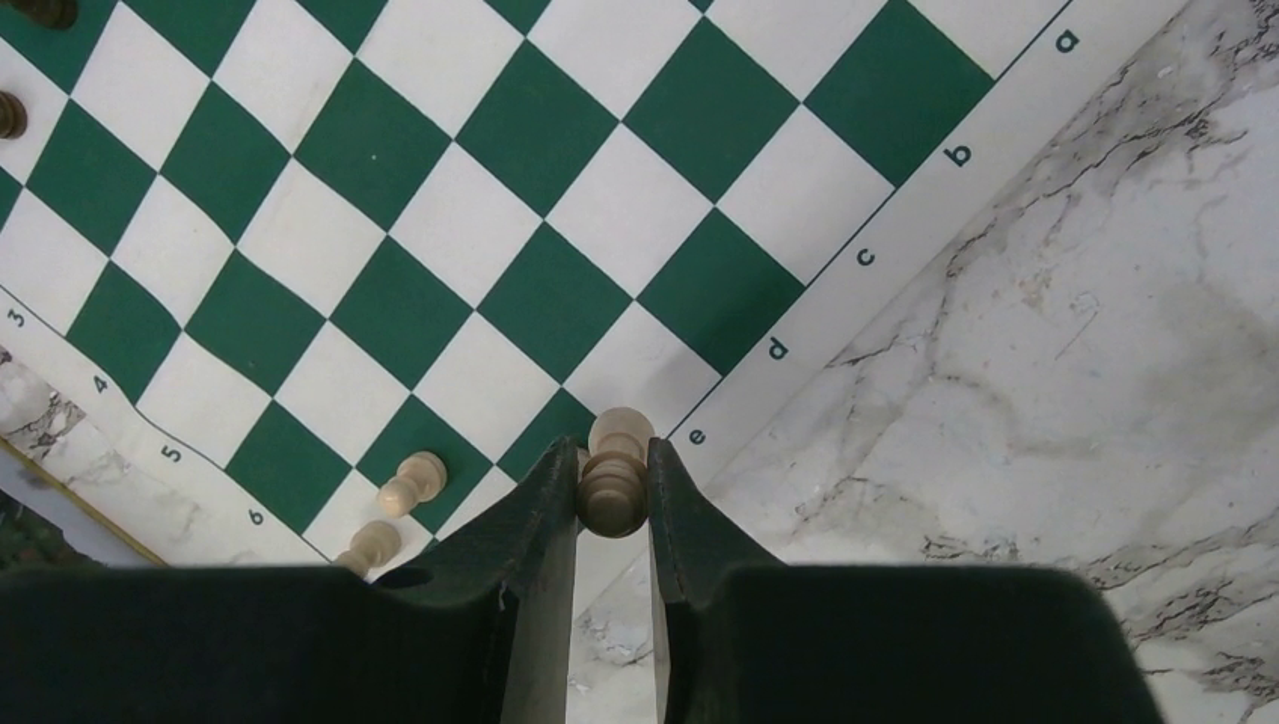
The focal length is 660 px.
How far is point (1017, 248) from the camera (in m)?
0.186
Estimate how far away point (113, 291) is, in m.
0.226
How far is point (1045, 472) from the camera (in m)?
0.199
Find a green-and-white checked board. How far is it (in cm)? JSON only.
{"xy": [406, 225], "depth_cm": 20.7}
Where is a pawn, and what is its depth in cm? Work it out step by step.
Position in the image: (415, 486)
Edge pixels: (386, 512), (439, 459)
Apparent size = √((439 - 386)² + (512 - 459)²) = 75 px
True size ≈ 2.5 cm
Depth = focal length × true size / apparent size = 660 × 2.5 / 75 = 22.0 cm
